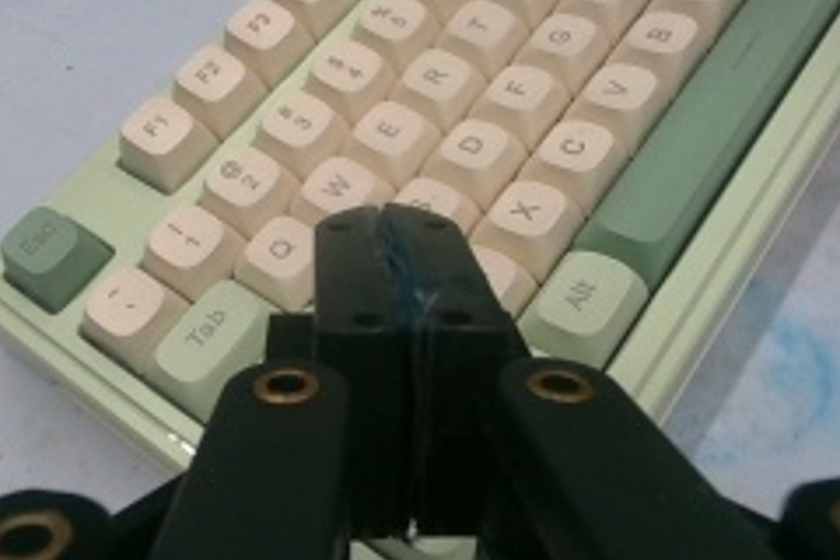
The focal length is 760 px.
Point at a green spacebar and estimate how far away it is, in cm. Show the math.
Position in the image: (642, 225)
Opposite edges: (709, 58), (771, 103)
Size in pixels = √((771 - 709)² + (103 - 58)²) = 77 px
Physical size ≈ 1.6 cm
Depth = focal length × physical size / size in pixels = 760 × 1.6 / 77 = 15.8 cm
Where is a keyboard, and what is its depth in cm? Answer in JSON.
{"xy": [568, 71], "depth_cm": 17.1}
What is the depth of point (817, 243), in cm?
16.7
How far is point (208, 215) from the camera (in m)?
0.163
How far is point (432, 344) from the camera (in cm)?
8.1
